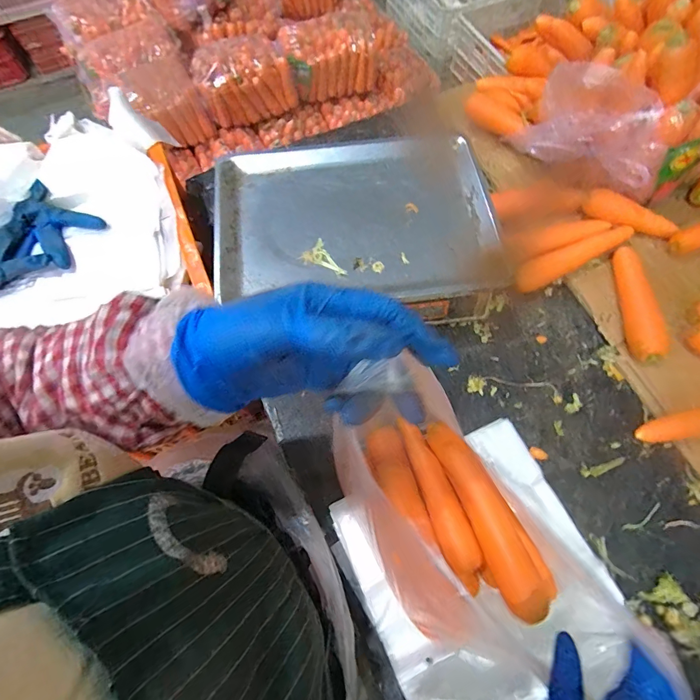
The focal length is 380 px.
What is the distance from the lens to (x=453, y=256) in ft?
1.46

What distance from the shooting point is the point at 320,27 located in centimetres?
122.7

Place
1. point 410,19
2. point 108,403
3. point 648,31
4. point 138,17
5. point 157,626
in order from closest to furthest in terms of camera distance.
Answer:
point 157,626 → point 108,403 → point 648,31 → point 138,17 → point 410,19

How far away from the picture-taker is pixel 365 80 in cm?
131.3

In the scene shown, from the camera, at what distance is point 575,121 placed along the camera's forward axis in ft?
1.53

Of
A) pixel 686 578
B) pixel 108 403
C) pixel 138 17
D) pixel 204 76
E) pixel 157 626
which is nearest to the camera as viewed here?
pixel 157 626

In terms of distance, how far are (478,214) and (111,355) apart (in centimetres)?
41.6

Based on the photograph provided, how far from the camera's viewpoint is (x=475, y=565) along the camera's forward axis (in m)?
0.35

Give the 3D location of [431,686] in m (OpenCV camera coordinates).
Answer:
(0.076, 0.313, 0.353)

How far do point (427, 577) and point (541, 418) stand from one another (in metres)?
0.23

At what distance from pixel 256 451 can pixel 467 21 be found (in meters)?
1.79

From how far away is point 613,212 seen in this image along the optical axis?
0.51 m

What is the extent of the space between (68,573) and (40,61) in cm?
246.6

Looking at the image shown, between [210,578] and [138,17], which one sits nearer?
[210,578]

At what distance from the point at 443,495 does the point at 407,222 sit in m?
0.32

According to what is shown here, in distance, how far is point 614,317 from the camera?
1.596ft

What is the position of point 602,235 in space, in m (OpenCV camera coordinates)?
(0.338, -0.153, 0.506)

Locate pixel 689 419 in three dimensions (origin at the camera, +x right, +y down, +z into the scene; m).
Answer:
(0.379, 0.077, 0.423)

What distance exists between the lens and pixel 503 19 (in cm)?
149.4

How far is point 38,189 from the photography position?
1.617 feet

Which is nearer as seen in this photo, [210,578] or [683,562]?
[210,578]

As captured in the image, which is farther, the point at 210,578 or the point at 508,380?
the point at 508,380

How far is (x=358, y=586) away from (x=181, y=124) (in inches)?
57.61
